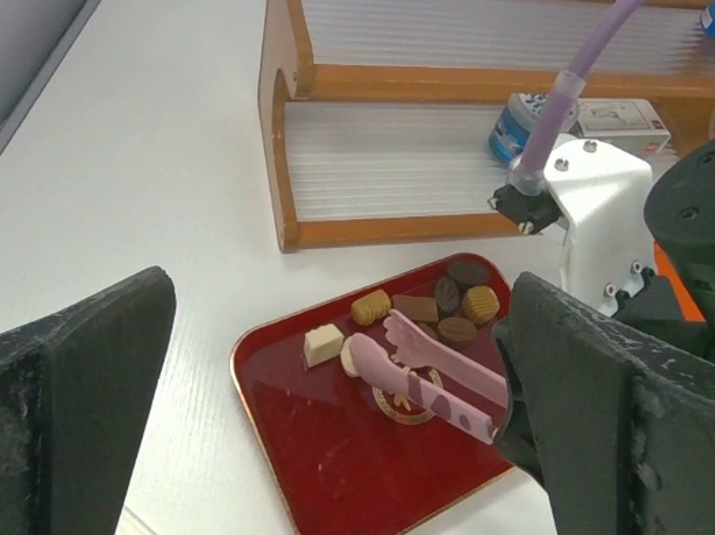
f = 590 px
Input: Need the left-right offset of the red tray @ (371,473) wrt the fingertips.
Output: Right: 1.1 centimetres
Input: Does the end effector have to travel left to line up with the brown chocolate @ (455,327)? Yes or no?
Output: No
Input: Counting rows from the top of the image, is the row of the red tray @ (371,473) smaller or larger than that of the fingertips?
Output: Larger
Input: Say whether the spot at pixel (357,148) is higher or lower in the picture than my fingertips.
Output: Higher
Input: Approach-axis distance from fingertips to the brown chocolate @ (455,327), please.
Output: 14.6 centimetres
